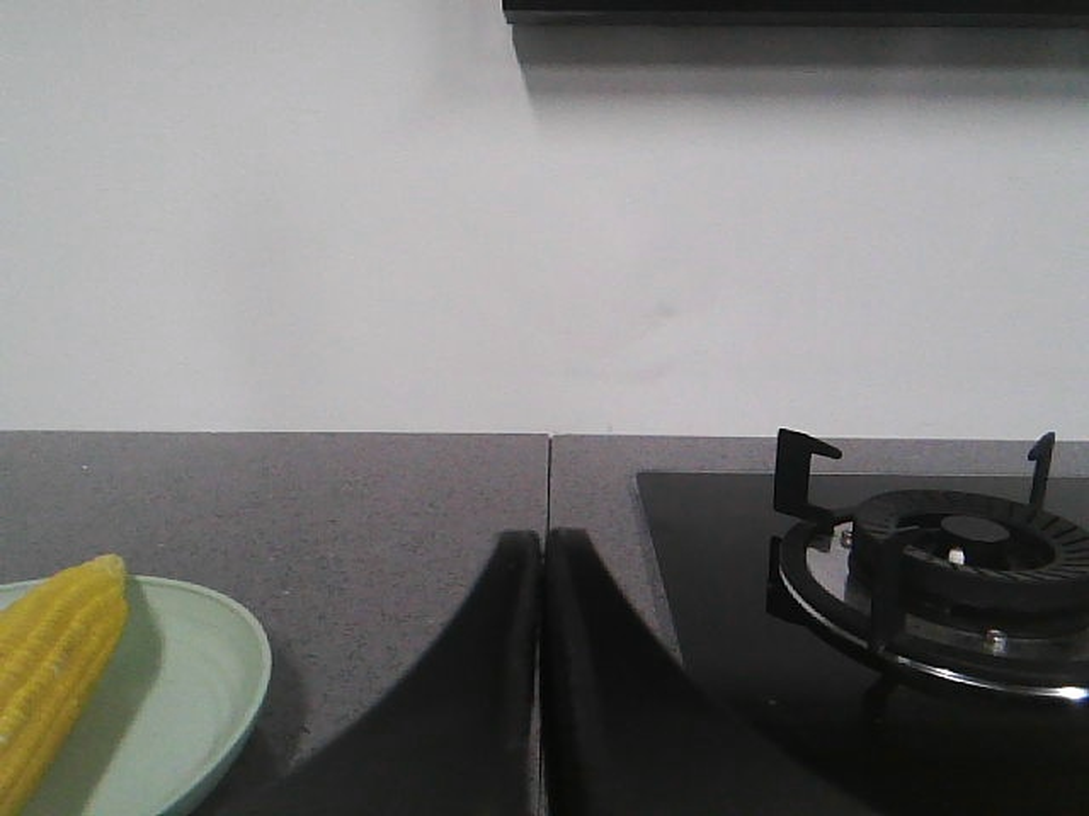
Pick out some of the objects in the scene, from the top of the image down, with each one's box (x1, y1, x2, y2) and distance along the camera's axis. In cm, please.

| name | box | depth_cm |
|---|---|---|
| black gas stove | [638, 432, 1089, 814] | 35.7 |
| yellow corn cob | [0, 554, 128, 816] | 29.4 |
| light green plate | [20, 576, 271, 816] | 32.8 |

